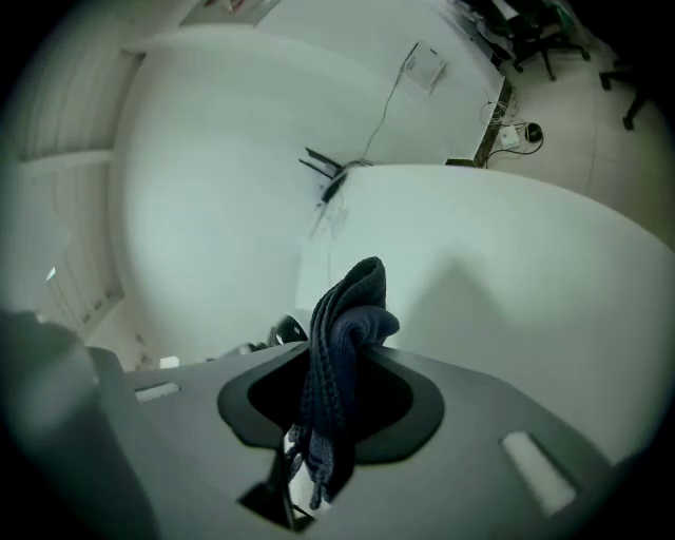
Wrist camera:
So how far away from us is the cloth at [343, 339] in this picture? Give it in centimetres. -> 8.5 cm
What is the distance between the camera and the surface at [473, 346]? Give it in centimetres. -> 8.1 cm
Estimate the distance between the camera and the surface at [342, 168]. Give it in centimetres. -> 68.2 cm
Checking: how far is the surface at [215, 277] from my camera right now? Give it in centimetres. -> 113.8 cm
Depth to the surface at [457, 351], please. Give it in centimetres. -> 9.0 cm
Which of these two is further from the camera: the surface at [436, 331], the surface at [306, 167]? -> the surface at [306, 167]
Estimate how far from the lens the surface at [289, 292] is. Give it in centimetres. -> 129.5 cm
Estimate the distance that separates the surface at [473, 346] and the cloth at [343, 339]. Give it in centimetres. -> 9.0 cm
